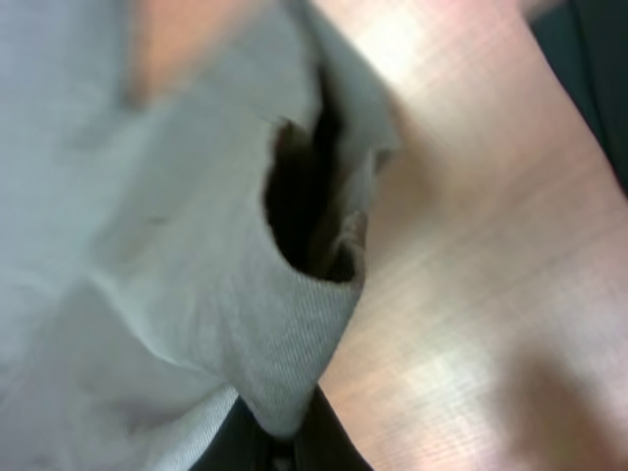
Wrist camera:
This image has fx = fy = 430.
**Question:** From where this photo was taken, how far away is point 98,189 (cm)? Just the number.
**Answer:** 33

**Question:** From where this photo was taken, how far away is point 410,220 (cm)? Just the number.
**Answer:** 27

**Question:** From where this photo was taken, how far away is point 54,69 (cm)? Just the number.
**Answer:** 31

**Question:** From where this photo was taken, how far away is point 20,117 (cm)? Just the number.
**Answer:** 33

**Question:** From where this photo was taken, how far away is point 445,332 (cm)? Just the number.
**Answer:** 29

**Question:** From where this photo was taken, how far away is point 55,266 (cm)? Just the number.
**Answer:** 36

